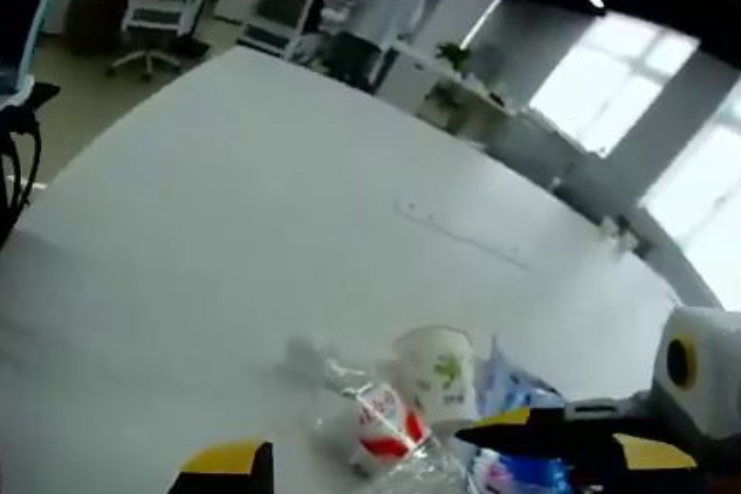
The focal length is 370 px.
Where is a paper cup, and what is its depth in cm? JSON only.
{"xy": [435, 364], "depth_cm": 28.7}
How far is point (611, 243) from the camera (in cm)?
142.8
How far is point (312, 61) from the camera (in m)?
2.406
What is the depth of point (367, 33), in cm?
211.2
